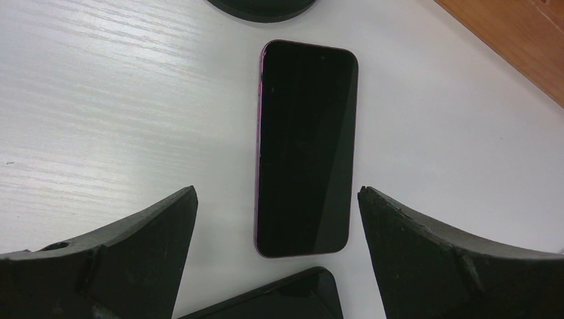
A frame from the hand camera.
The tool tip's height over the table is five centimetres.
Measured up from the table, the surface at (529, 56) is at two centimetres.
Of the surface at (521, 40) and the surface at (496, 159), the surface at (496, 159) is lower.
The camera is nineteen centimetres above the table.
